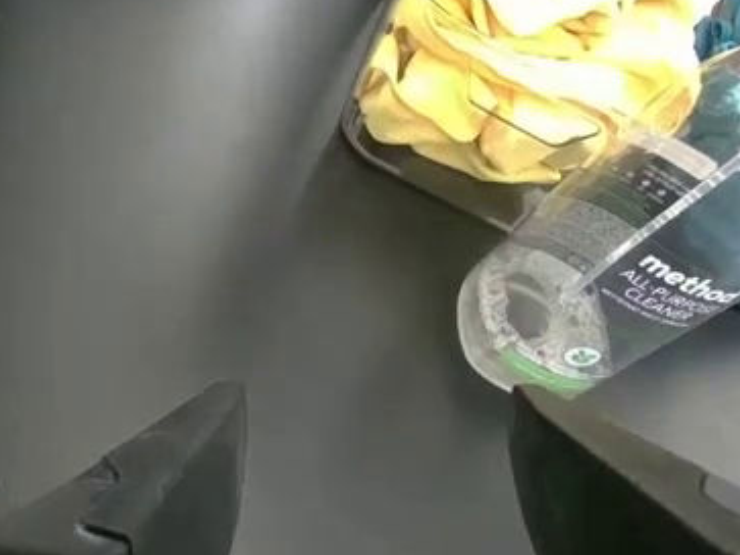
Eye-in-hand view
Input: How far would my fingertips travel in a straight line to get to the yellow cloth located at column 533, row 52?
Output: about 30.1 cm
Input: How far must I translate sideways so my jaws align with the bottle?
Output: right by 12.3 cm
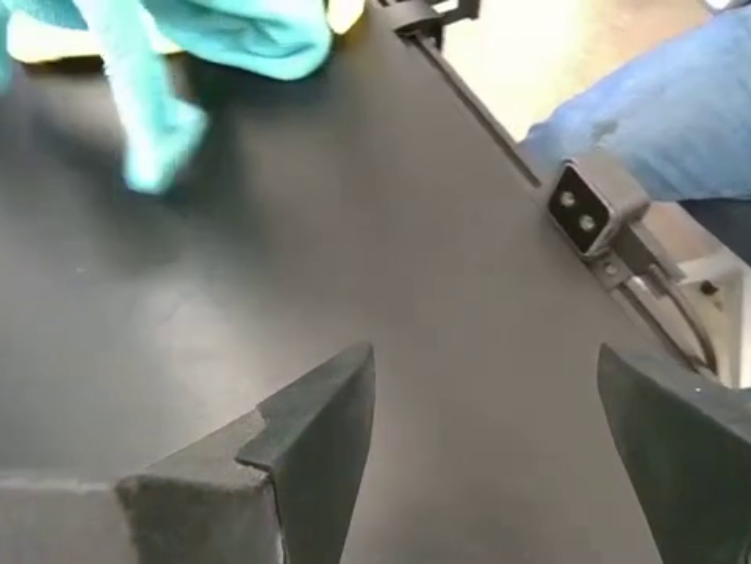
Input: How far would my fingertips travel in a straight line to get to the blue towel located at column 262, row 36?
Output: about 31.1 cm
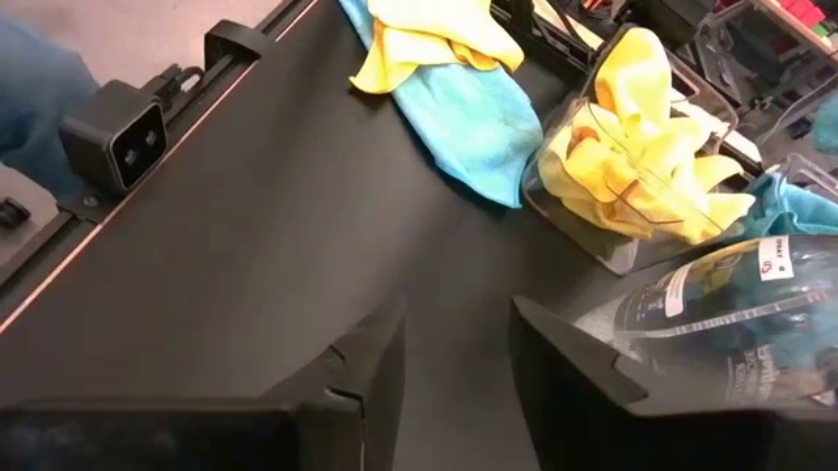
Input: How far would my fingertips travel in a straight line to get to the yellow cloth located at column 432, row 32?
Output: about 38.2 cm
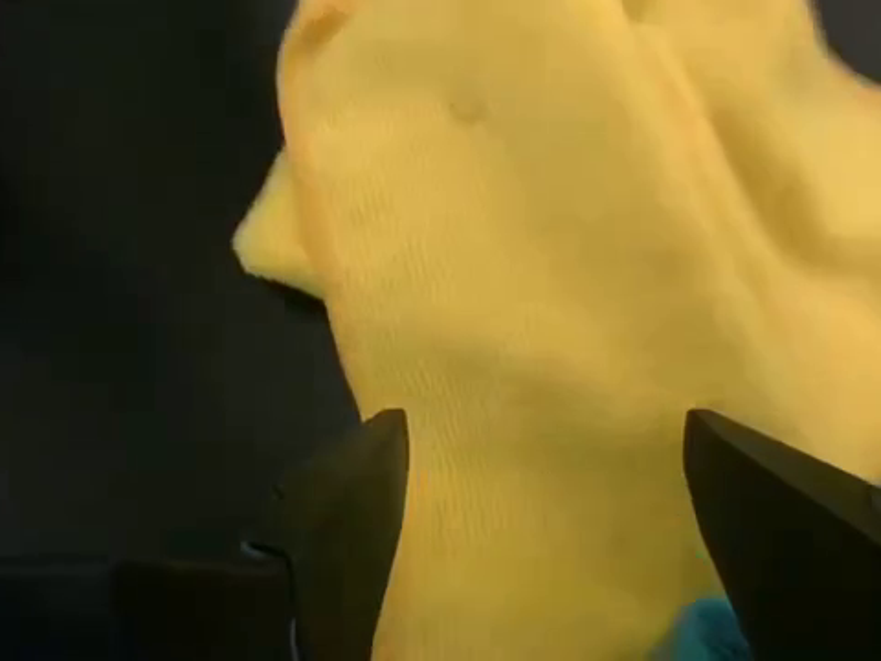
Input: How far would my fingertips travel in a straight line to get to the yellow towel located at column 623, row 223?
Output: about 5.4 cm
